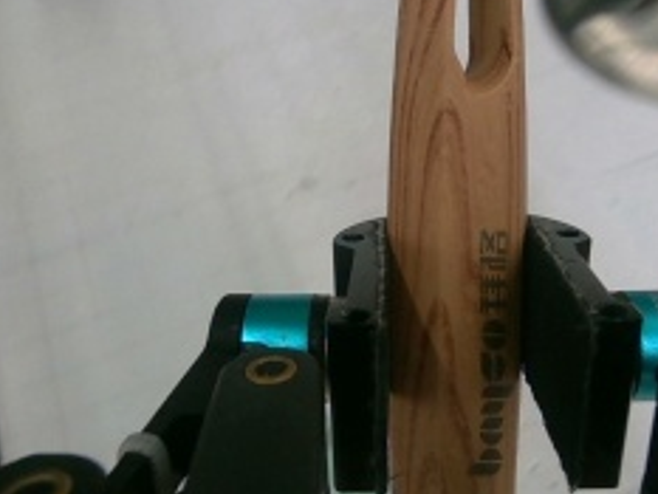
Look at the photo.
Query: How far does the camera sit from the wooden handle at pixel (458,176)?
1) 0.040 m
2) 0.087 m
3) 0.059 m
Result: 2
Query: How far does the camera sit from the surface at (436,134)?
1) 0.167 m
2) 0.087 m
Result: 2
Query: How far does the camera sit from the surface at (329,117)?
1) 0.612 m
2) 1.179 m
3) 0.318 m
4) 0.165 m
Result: 3
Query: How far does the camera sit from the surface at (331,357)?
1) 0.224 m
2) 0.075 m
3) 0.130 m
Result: 2
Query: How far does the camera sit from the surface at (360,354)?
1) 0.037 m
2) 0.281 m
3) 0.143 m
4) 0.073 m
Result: 4
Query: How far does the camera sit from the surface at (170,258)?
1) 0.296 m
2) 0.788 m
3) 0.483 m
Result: 1
